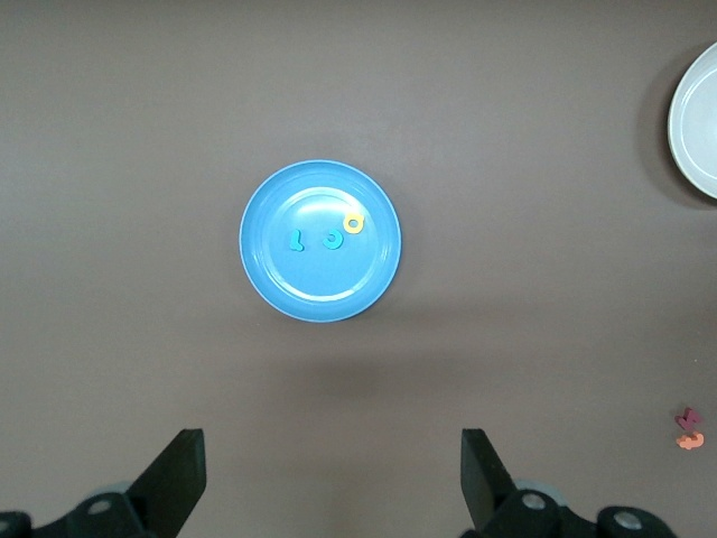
- fingertip-to-blue plate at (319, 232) lateral offset: 0.04 m to the left
- Tool tip up/down in camera frame to the blue plate: Up
- forward reach from the jaw tips to the blue plate: 0.39 m
